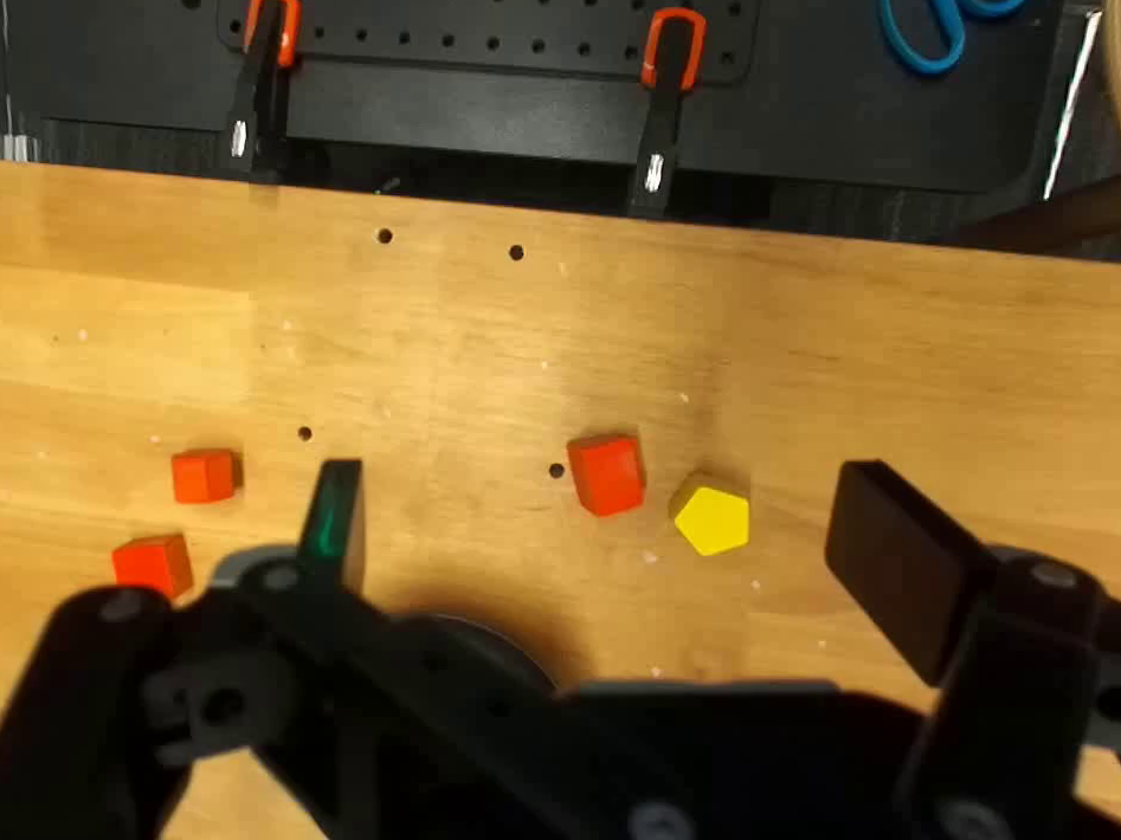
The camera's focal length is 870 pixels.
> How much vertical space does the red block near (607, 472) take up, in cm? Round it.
As it sits, the red block near (607, 472) is 4 cm tall.
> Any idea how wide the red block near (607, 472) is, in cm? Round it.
The red block near (607, 472) is approximately 4 cm in width.
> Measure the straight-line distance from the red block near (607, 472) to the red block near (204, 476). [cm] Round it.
The straight-line distance between the red block near (607, 472) and the red block near (204, 476) is 24 cm.
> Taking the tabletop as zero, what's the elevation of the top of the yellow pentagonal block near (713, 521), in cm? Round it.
Measured up from the tabletop, the highest point of the yellow pentagonal block near (713, 521) is at 3 cm.
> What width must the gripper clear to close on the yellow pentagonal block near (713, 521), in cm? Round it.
To grasp the yellow pentagonal block near (713, 521), the gripper must open about 4 cm.
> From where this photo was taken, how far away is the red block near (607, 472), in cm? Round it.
Relative to the camera, the red block near (607, 472) sits at a depth of 49 cm.
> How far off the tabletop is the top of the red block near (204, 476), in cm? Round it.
Measured up from the tabletop, the highest point of the red block near (204, 476) is at 4 cm.
